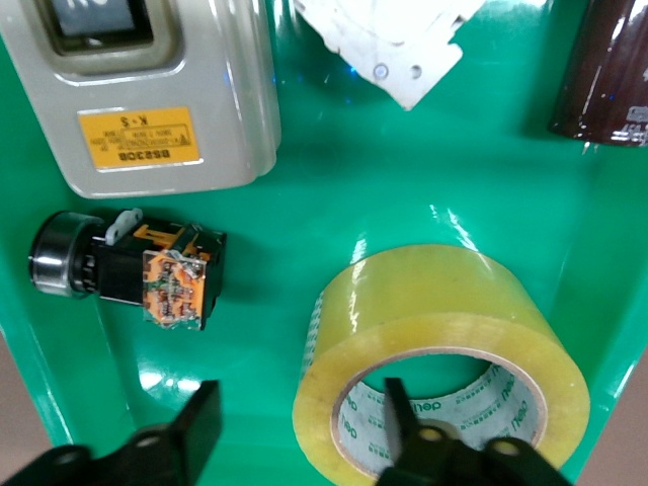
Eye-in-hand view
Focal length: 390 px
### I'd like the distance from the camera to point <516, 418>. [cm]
16.5 centimetres

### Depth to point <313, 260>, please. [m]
0.175 metres

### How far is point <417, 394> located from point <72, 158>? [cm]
18.7 centimetres

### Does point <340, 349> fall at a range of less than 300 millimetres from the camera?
yes

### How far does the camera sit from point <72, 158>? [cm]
10.7 centimetres

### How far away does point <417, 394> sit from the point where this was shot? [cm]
20.8 centimetres

